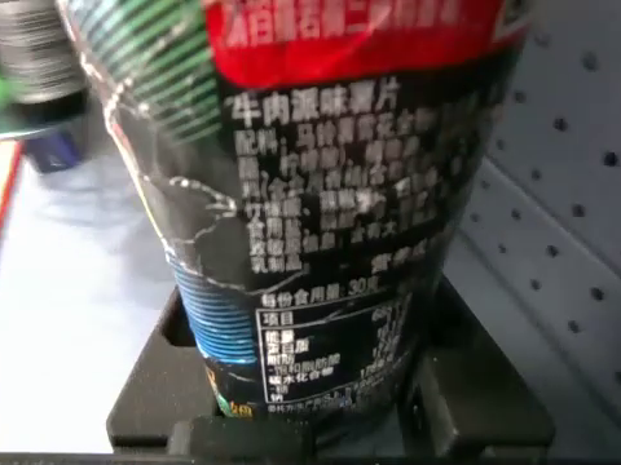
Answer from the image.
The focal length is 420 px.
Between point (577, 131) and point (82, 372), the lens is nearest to point (577, 131).
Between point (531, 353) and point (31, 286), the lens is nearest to point (531, 353).
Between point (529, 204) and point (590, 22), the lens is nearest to point (590, 22).
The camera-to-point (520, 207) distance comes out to 0.21 m.
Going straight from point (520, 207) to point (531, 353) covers 0.08 m.
